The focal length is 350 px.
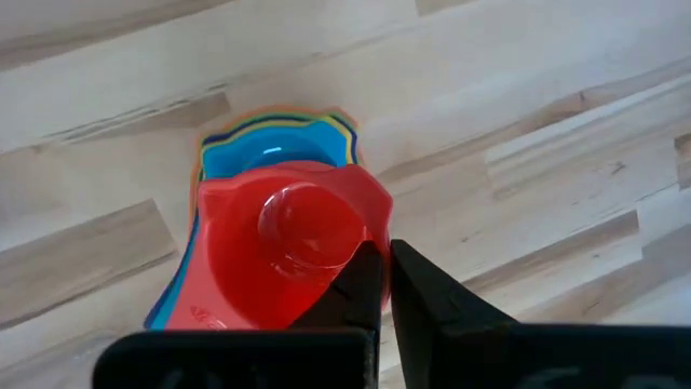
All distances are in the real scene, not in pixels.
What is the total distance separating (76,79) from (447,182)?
23.0 cm

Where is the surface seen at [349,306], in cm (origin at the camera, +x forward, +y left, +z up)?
(6.4, 0.0, -2.0)

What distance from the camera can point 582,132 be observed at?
0.251 metres

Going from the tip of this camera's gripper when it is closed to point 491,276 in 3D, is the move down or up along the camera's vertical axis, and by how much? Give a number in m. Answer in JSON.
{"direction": "down", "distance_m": 0.041}

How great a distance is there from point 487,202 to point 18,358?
319 millimetres

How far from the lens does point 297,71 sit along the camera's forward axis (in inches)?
8.24

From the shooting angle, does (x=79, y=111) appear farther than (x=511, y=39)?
No

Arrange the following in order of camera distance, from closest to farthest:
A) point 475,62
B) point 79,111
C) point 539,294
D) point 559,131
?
point 79,111, point 475,62, point 559,131, point 539,294

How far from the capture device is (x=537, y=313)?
0.900 ft

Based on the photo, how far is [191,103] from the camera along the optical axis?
0.664 ft

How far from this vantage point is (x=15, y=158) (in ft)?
0.632

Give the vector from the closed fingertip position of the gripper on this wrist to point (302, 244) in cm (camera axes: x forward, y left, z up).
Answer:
(1.5, 2.8, 0.1)

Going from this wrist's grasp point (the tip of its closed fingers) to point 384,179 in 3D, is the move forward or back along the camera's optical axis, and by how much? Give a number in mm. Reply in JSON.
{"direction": "forward", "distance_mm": 123}

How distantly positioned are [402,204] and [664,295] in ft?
0.825

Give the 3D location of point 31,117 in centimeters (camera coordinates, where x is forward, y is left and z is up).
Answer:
(19.0, 17.7, 4.3)

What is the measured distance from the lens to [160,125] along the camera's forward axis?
0.202m

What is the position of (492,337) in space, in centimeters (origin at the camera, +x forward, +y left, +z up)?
(4.4, -1.8, -1.8)

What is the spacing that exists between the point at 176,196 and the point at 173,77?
0.069m

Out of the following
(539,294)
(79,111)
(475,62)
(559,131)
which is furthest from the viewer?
(539,294)

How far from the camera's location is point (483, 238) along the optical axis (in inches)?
9.97

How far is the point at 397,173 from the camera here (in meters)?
0.233

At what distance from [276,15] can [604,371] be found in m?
0.218

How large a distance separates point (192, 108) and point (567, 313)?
12.38 inches

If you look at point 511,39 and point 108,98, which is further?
point 511,39

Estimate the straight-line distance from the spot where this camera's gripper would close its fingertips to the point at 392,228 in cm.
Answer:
13.1

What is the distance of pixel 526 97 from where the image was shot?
23.8 cm

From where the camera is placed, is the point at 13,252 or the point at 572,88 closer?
the point at 13,252
